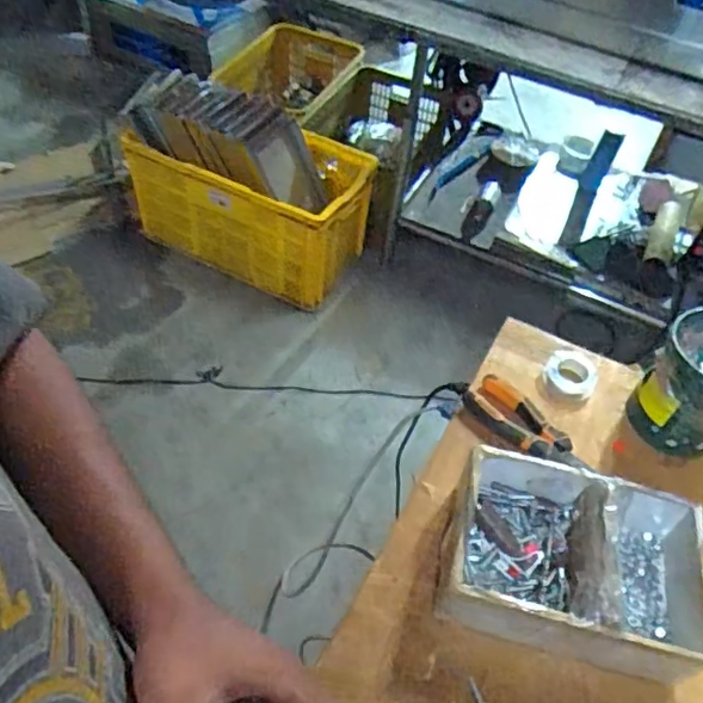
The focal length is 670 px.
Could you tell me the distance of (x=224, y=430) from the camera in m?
1.619

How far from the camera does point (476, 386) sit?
76.1 centimetres

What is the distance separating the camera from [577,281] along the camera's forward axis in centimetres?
179.6

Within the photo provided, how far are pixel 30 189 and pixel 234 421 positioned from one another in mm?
1082

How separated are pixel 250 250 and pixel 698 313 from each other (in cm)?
130.5

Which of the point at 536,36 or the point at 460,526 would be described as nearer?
the point at 460,526

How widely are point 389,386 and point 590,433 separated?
1.011 meters

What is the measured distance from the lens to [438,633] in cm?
59.5

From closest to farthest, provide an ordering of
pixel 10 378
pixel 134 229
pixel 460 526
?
1. pixel 10 378
2. pixel 460 526
3. pixel 134 229

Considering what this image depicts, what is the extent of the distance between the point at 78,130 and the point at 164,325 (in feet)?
2.424

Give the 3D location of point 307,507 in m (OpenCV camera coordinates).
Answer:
(-0.097, 0.342, 1.457)

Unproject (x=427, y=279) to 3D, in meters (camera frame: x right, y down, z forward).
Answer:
(0.218, -0.204, 1.909)

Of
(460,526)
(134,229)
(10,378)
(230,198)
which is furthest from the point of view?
(134,229)

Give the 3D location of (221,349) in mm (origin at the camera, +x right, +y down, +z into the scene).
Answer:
(-350, -6, 1800)

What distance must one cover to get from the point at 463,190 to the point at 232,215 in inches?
25.54

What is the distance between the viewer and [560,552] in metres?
0.634

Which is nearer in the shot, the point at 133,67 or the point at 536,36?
the point at 536,36

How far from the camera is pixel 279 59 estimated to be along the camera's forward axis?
224.1 centimetres

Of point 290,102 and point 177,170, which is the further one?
point 290,102

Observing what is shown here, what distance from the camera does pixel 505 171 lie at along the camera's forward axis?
1.975m

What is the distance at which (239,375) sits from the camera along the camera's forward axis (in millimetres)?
1732

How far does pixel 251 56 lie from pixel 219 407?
1.256m

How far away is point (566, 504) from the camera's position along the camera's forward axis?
2.139 feet
